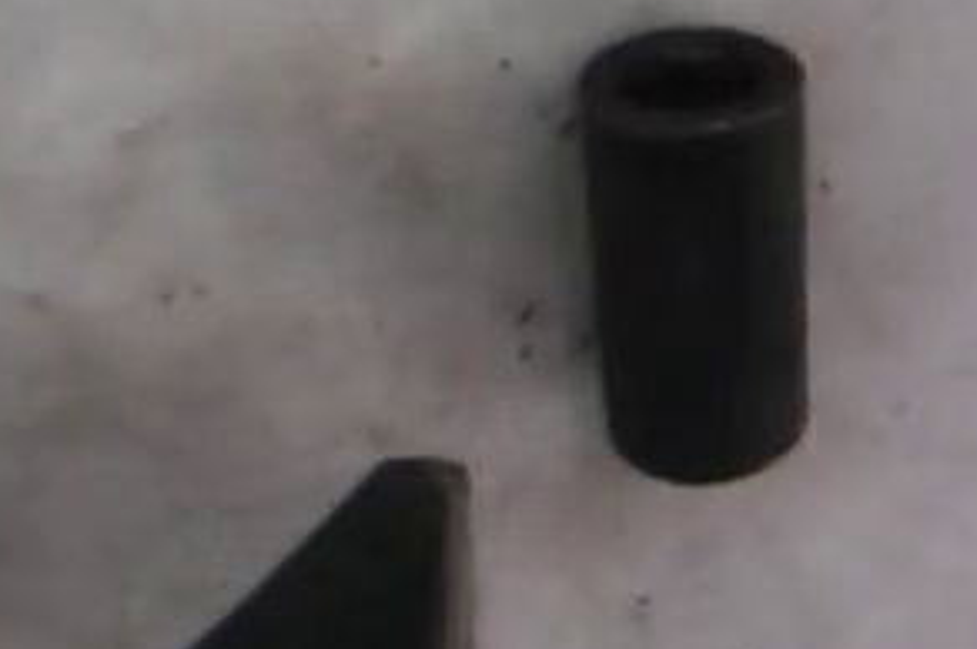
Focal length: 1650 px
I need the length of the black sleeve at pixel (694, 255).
0.040 metres
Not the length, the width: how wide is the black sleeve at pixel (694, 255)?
0.019 metres
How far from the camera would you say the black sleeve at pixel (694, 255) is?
0.133 metres
